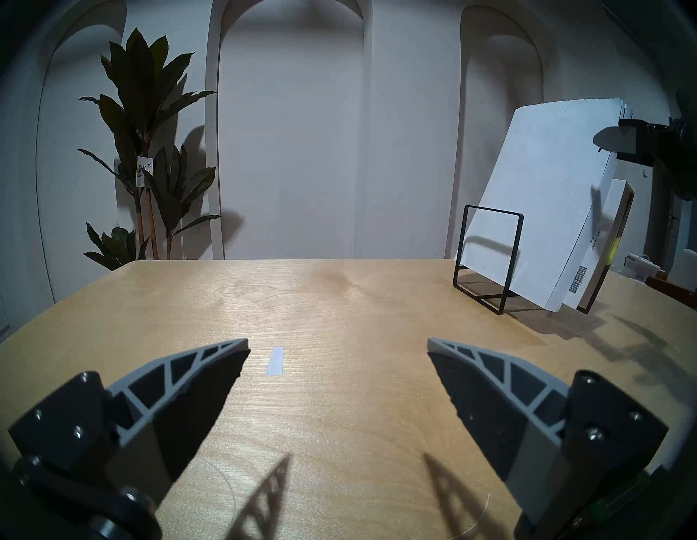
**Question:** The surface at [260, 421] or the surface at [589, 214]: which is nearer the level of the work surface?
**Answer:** surface at [260, 421]

